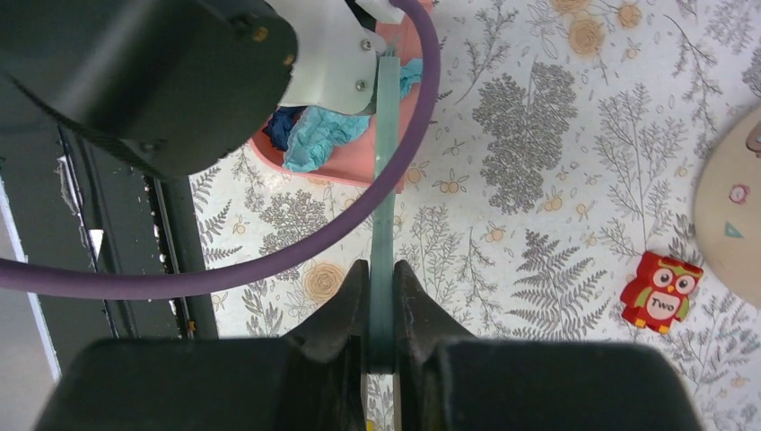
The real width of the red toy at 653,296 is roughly 55mm.
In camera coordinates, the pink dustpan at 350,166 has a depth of 335mm.
